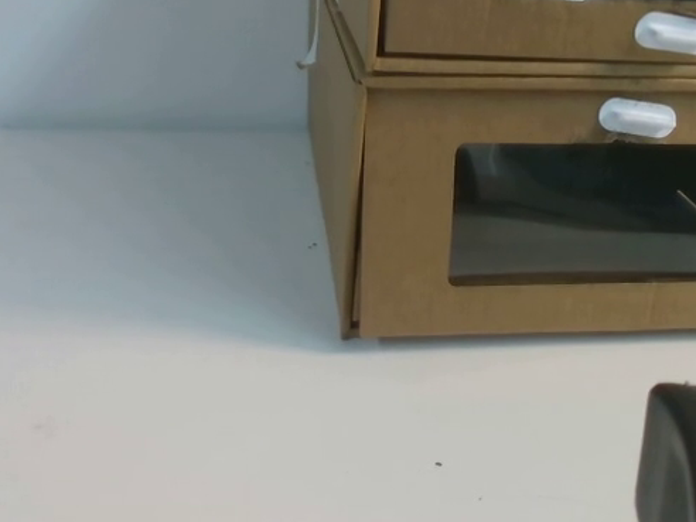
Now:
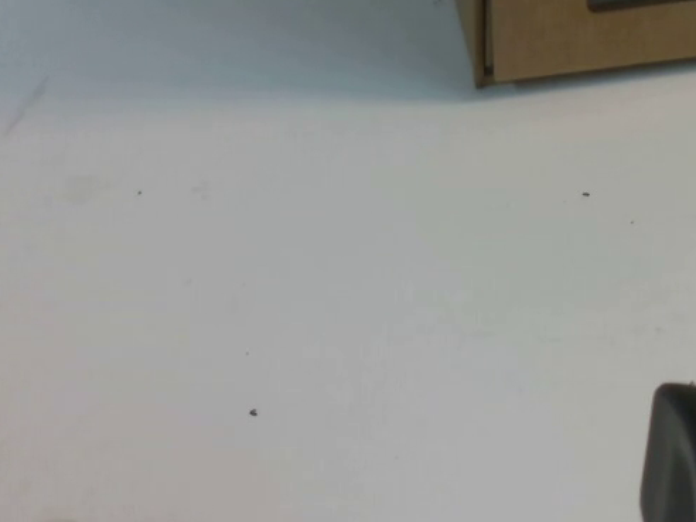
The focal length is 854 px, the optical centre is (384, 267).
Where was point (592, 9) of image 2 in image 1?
[452, 282]
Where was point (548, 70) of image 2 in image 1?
[410, 331]
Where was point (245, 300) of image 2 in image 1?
out of view
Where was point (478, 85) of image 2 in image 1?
[344, 336]
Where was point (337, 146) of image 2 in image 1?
[198, 388]
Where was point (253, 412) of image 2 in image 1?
out of view
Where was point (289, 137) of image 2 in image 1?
[149, 374]
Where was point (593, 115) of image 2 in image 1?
[449, 379]
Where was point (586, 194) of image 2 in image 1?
[438, 463]
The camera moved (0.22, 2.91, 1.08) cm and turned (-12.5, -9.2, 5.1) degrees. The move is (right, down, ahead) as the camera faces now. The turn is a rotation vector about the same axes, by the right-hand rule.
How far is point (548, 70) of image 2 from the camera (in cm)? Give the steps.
Same point in image 1: (410, 331)
Lens distortion: small
With the camera's turn undone = (410, 331) rotated by (12.5, 9.2, -5.1) degrees = (548, 134)
Shift in y = 134 - 70 = 64 px
Pixels from centre = 134 - 267 = -133 px
Depth = (focal length * move down - pixels from centre * move ahead) / shift = (854 * 2.91 - (-133) * 1.08) / 64 = (2485.14 - (-143.64)) / 64 = 2628.78 / 64 = 41.1 cm
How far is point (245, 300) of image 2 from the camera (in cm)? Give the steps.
Same point in image 1: out of view, so can't triangulate
Depth by eye: about 33.3 cm
